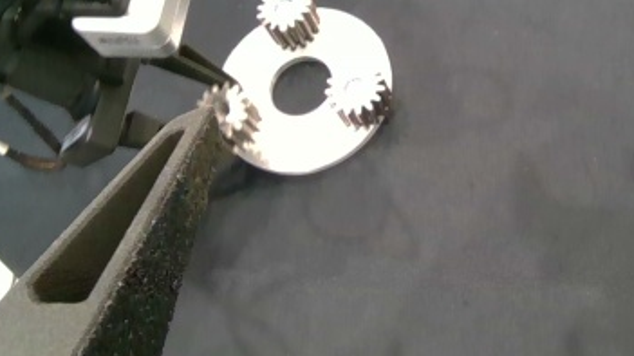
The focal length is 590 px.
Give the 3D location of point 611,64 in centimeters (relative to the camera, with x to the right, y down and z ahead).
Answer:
(20.7, -8.0, 38.5)

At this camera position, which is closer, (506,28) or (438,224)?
(438,224)

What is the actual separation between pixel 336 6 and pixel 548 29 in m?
0.167

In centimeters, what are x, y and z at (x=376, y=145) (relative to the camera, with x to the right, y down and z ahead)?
(4.4, -2.4, 42.0)

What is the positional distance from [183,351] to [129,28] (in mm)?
230

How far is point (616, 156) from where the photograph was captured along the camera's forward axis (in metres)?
0.365

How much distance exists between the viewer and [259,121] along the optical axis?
44.5cm

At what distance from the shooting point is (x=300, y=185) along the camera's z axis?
1.408 feet

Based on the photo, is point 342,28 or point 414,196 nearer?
point 414,196

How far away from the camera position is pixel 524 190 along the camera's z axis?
0.378 m

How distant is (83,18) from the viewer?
0.291 meters

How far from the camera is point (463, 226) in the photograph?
0.383 meters

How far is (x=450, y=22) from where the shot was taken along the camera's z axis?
1.423ft

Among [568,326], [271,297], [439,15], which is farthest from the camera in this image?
[439,15]

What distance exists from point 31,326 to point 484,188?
341 mm

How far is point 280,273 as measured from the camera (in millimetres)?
413

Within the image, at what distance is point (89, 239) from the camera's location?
0.093 meters

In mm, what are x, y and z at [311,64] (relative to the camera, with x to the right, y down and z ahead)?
(-3, -88, 455)

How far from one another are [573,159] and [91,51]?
300 mm

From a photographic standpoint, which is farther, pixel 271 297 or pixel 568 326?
pixel 271 297

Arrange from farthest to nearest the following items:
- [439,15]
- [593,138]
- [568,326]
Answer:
[439,15] → [593,138] → [568,326]

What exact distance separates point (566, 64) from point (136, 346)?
382 millimetres

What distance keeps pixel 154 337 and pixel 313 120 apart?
34.5 cm
